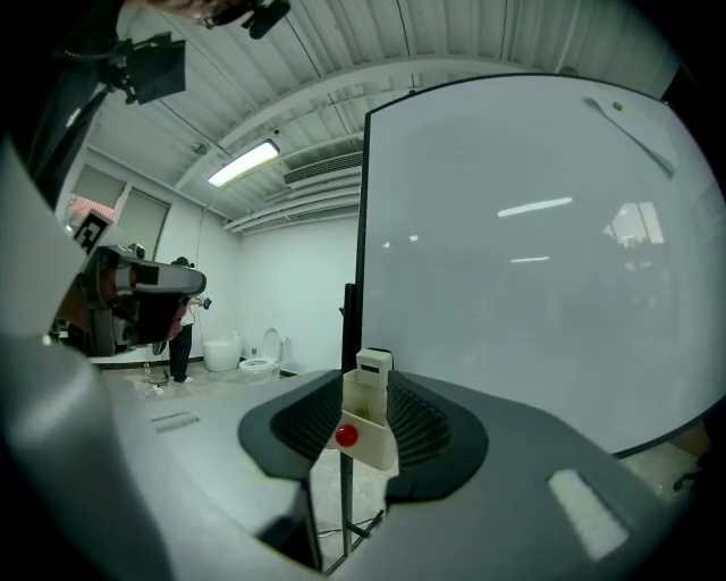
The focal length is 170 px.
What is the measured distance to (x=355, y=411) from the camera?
259mm

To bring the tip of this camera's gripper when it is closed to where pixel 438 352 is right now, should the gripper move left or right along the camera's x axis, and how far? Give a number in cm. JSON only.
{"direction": "right", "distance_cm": 12.5}

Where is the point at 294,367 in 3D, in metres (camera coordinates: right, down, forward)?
(-1.131, 1.277, 2.504)

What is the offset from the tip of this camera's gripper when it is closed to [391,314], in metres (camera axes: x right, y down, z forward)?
(0.056, -0.004, 0.197)

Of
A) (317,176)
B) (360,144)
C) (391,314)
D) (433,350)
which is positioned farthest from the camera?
(317,176)

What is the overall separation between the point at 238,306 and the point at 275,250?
1417 mm

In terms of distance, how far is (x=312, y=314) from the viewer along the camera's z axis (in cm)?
253.8

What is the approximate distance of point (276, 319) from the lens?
8.910 ft

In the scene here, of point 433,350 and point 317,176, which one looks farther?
point 317,176

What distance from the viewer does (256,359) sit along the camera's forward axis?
79.68 inches

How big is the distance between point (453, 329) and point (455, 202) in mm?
216

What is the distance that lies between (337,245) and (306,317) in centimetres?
120.2

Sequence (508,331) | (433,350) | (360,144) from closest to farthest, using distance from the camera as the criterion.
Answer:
1. (508,331)
2. (433,350)
3. (360,144)

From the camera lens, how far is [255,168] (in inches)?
67.99

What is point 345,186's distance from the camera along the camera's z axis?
200.0 cm

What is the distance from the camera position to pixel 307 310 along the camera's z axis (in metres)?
2.57

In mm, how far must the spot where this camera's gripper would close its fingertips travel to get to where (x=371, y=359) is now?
148

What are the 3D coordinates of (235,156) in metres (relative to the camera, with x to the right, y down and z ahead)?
(-1.661, -1.697, 1.556)

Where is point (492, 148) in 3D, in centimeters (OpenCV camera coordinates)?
(24.4, -26.6, 22.4)

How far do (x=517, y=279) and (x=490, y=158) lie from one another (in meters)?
0.23

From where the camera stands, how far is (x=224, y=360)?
2.23 metres

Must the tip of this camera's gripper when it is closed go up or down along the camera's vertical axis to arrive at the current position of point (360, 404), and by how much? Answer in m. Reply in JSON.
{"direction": "down", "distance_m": 0.143}

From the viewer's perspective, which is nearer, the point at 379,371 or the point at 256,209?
the point at 379,371

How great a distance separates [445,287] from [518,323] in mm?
125

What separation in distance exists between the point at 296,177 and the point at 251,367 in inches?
94.39

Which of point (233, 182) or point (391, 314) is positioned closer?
point (391, 314)

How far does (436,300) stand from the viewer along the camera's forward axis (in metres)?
0.27
